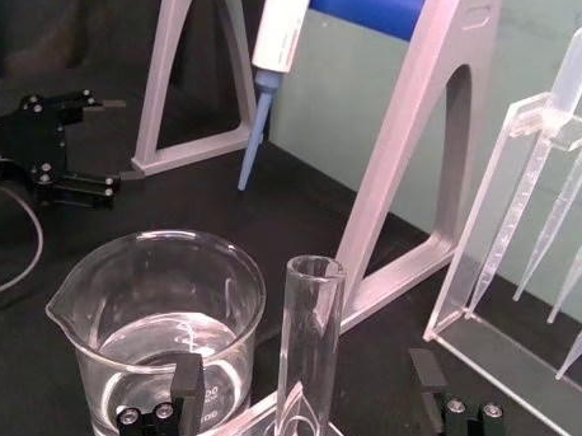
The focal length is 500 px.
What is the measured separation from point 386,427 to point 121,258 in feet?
0.646

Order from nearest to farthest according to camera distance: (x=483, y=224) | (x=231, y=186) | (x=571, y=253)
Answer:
(x=483, y=224) → (x=231, y=186) → (x=571, y=253)

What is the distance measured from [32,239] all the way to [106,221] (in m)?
0.066

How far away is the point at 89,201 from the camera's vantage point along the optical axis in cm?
35.7

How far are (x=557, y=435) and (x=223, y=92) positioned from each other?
79.8 centimetres

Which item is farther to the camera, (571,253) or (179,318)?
(571,253)

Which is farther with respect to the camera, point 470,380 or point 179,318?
point 470,380

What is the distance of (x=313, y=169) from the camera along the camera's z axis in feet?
1.945

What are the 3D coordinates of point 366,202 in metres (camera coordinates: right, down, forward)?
(0.050, -0.010, 0.338)

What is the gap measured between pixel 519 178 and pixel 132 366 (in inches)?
9.73

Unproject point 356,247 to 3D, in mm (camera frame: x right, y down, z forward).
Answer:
(45, 20, 351)

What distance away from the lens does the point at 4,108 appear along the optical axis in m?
0.631

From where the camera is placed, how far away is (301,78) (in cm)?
97.4

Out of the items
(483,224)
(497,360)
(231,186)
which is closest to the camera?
(483,224)

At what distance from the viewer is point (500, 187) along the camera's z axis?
1.030 ft

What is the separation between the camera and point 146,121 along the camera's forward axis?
1.707ft

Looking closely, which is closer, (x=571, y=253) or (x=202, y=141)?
(x=202, y=141)

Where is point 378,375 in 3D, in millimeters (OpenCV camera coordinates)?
(60, 109, 351)

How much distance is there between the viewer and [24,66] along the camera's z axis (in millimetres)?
730

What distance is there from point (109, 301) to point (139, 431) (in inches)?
5.54

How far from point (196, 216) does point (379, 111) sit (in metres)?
0.482

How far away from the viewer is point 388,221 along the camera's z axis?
504 mm

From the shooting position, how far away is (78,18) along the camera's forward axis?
740 mm
